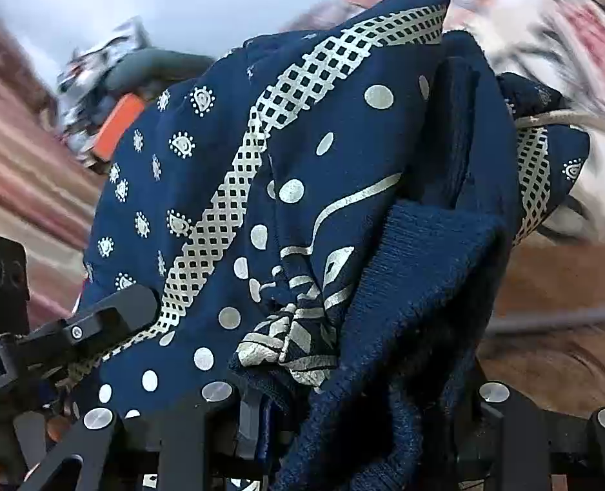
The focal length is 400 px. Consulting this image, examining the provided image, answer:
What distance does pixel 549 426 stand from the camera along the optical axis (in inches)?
2.46

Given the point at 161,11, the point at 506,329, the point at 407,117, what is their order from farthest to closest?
the point at 161,11 > the point at 506,329 > the point at 407,117

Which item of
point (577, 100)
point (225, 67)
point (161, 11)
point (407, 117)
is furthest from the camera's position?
point (161, 11)

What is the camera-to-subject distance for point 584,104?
0.936 ft

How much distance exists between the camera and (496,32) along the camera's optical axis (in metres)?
0.361

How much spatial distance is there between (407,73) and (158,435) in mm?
103

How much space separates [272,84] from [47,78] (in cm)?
236.7

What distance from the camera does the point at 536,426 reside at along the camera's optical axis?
59mm

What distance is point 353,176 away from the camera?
0.308ft

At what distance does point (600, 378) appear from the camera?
17.7 centimetres

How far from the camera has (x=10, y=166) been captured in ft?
4.930

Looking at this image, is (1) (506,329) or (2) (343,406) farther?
(1) (506,329)

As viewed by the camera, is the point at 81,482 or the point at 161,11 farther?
the point at 161,11

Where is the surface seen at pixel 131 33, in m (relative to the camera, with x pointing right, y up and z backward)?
(-0.798, 0.922, -1.489)

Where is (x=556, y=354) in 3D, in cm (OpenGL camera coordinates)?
(15.5, -7.1, -20.4)

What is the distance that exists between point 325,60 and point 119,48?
1769 millimetres

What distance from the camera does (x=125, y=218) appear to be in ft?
0.511

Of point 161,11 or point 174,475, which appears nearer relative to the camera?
point 174,475

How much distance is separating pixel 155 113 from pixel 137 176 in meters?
0.027

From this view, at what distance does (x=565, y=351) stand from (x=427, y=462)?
19.4 centimetres

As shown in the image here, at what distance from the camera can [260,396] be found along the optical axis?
3.15 inches

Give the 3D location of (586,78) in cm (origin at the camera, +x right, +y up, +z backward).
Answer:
(26.5, 15.5, -28.1)

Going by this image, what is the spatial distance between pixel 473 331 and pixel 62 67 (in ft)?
8.002
